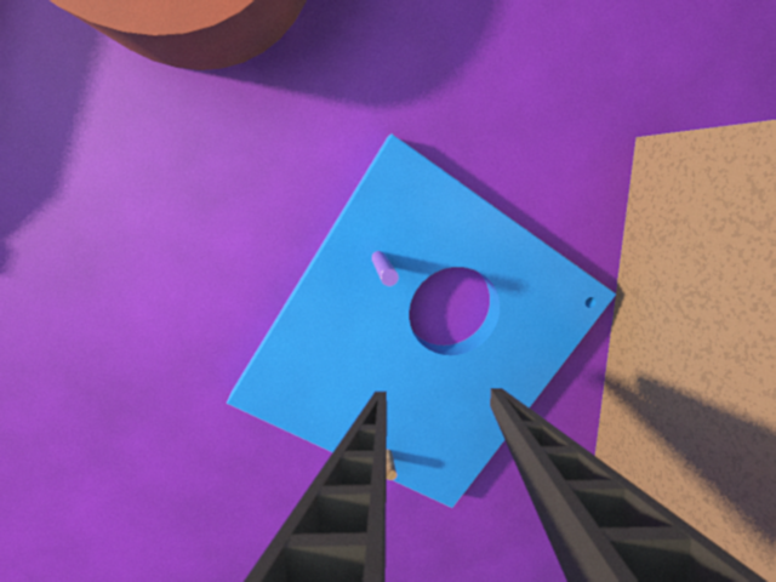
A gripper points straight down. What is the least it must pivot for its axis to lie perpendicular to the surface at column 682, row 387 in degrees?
About 90°
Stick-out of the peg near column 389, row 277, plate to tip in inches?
About 1.6 in
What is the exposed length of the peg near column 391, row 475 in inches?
About 0.7 in
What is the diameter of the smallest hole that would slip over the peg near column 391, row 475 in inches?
About 0.2 in
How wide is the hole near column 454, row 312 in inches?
About 1.9 in
